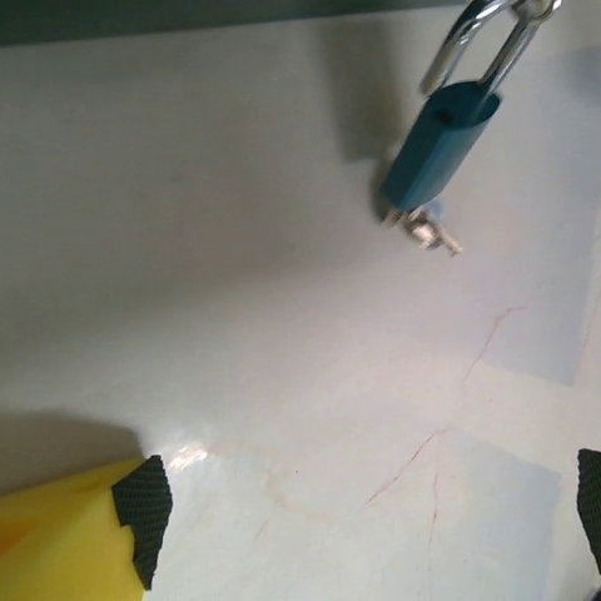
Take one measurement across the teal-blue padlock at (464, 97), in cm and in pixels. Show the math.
Actual size ≈ 1.7 cm
Endpoints: (425, 74), (493, 114)
Size in pixels = √((493 − 425)² + (114 − 74)²) = 79 px
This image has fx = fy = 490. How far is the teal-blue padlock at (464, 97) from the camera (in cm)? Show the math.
Distance from the camera = focal length × actual size / size in pixels = 490 × 1.7 / 79 = 10.5 cm
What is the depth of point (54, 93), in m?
0.073
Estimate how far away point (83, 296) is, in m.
0.081
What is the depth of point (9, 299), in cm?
7.3
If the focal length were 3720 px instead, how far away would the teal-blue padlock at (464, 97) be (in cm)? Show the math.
Distance from the camera = focal length × actual size / size in pixels = 3720 × 1.7 / 79 = 80.1 cm
